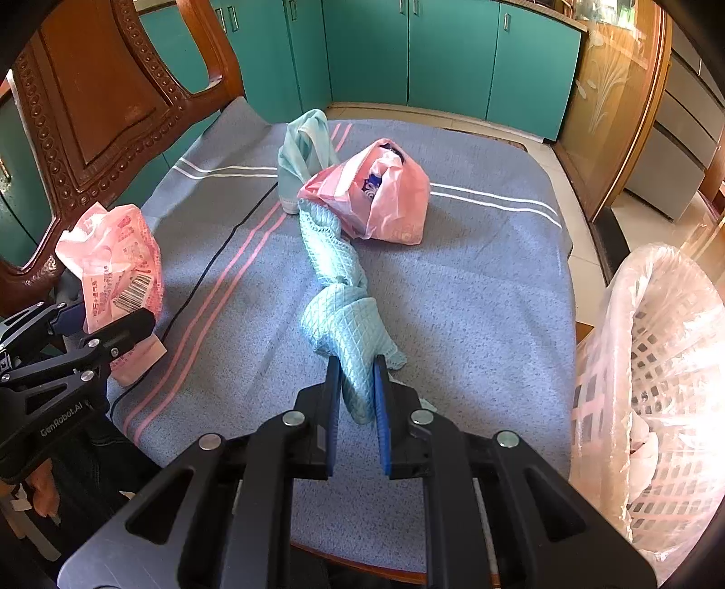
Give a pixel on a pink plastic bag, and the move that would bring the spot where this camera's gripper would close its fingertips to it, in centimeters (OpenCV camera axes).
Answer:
(385, 195), offset (1.4, -9.4, 2.5)

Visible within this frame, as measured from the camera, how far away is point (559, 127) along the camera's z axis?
1.003 metres

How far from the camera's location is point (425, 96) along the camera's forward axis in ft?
3.823

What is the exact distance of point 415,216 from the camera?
0.574 ft

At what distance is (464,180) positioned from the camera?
0.733 feet

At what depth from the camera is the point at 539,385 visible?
12.4 centimetres

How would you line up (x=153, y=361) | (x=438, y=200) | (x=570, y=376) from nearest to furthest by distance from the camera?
1. (x=570, y=376)
2. (x=153, y=361)
3. (x=438, y=200)

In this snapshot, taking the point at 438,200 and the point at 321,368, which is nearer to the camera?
the point at 321,368

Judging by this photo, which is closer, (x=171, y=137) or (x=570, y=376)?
(x=570, y=376)

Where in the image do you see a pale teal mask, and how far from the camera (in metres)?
[303,145], 0.189 metres

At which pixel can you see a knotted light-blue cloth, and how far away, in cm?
(335, 272), 14.5 cm

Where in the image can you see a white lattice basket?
(657,362)

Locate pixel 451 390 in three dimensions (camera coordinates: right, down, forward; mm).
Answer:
(48, 50, 133)

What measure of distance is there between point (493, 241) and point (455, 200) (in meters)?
0.050

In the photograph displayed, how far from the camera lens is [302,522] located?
0.099 meters

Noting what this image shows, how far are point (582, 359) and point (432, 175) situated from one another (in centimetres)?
19.6

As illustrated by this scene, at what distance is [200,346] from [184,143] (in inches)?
26.64

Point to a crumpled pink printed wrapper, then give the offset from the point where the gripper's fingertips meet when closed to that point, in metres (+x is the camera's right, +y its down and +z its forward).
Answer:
(122, 272), offset (-0.141, -0.050, -0.009)

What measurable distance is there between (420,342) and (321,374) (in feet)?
0.187

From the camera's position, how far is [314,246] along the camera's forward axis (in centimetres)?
15.7

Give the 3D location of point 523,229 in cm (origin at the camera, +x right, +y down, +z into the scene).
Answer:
(12.9, -5.1, 18.8)

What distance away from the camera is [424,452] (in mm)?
65
